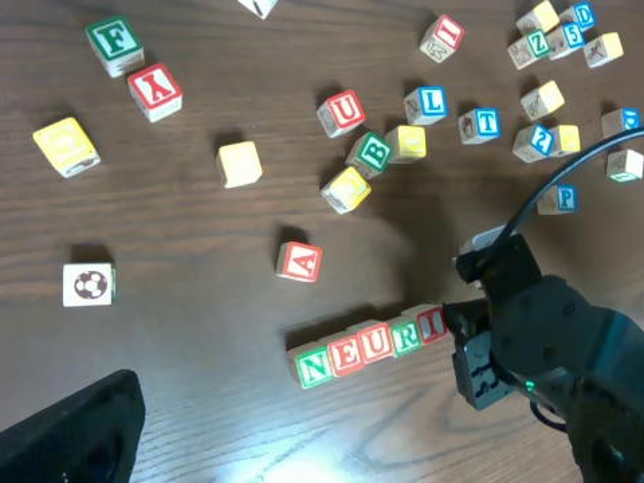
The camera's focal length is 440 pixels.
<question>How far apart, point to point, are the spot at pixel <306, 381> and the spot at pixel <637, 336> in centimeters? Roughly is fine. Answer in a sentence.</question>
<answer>The Euclidean distance from the spot at pixel <306, 381> to the spot at pixel <637, 336> measures 25 cm.</answer>
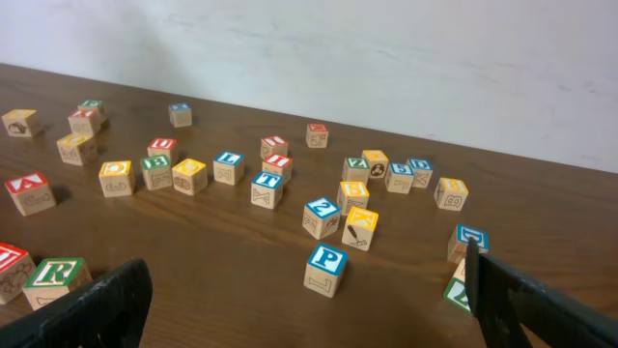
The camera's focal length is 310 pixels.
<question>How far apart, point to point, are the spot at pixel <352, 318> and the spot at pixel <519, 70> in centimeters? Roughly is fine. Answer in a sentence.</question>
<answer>The Euclidean distance from the spot at pixel <352, 318> to the spot at pixel <519, 70> measures 49 cm.</answer>
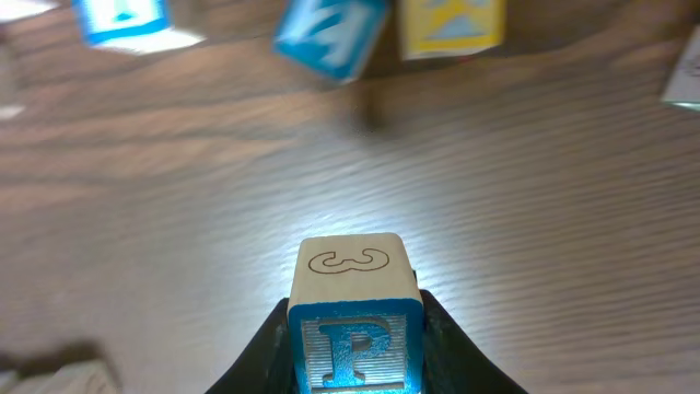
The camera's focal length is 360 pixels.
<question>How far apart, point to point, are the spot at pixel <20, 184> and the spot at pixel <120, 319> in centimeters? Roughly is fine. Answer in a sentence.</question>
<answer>The Euclidean distance from the spot at pixel <20, 184> to the spot at pixel <120, 319> measures 9 cm.</answer>
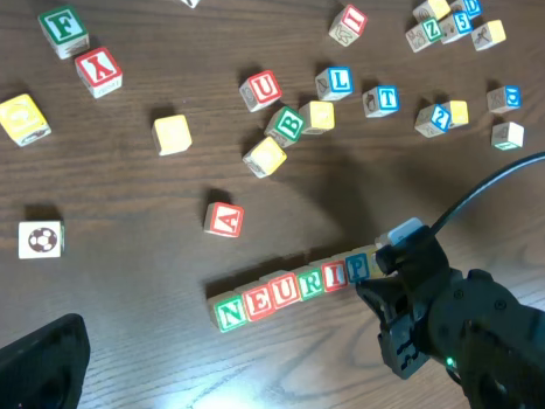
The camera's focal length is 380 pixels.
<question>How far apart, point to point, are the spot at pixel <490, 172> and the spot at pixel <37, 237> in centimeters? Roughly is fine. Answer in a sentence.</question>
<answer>The Euclidean distance from the spot at pixel <490, 172> to the spot at pixel <37, 237> measures 59 cm.</answer>
